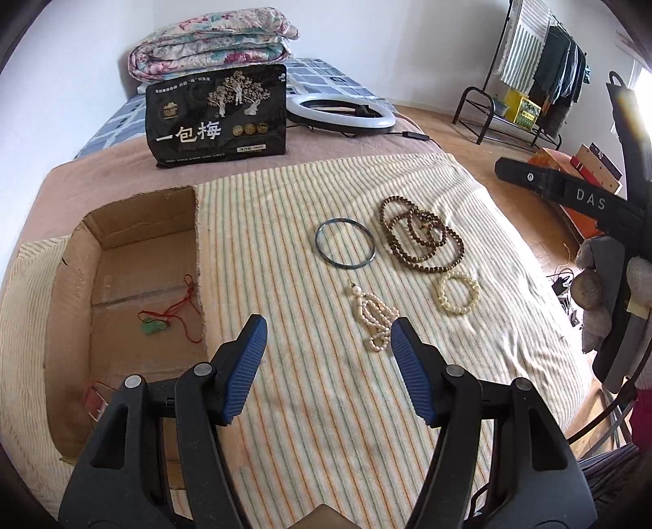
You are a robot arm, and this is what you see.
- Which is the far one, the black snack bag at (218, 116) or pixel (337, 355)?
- The black snack bag at (218, 116) is further away.
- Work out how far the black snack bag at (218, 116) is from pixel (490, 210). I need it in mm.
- That's roughly 483mm.
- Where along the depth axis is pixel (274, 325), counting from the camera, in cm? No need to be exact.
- The camera is 22cm from pixel (274, 325).
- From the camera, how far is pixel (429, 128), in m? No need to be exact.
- 1.43m, roughly.
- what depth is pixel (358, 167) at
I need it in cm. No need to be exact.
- Depth: 39cm.
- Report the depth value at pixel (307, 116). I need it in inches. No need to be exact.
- Roughly 17in from the viewpoint.
